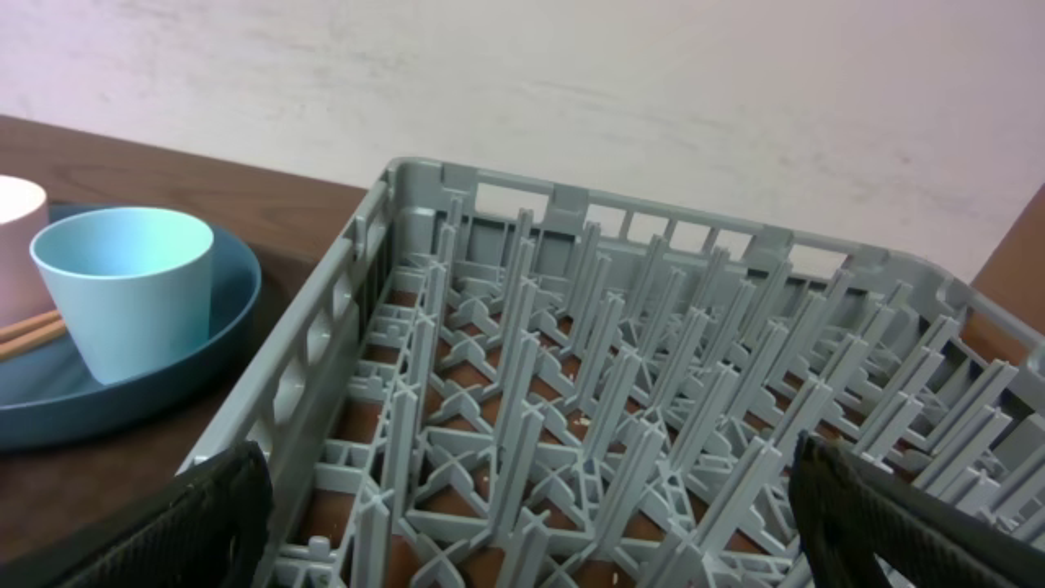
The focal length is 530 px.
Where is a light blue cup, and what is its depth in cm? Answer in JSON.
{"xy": [121, 258], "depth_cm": 29.0}
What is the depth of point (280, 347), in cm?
20.8
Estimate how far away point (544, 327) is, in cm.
42.0
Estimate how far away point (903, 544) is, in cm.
6.4
